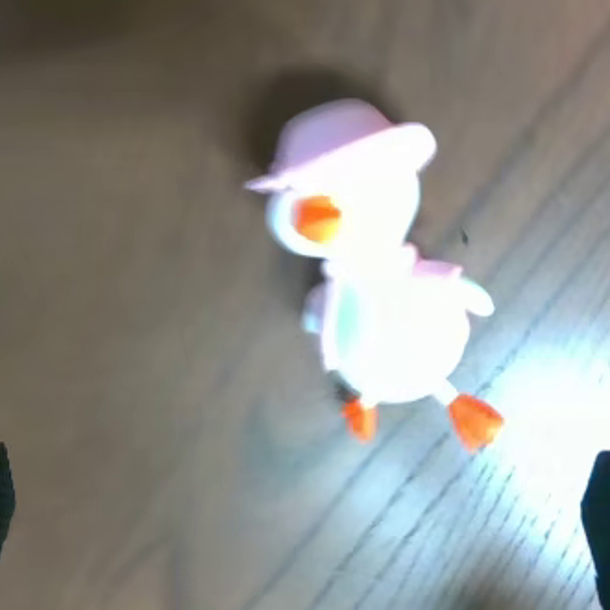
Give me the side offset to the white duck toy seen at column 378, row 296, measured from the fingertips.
Right by 0.030 m

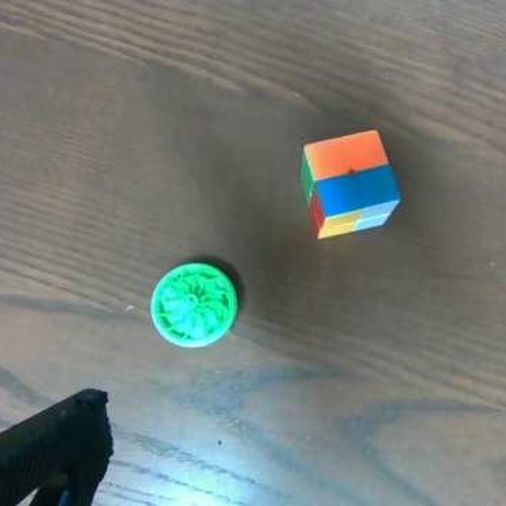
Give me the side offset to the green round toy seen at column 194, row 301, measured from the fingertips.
Left by 0.077 m

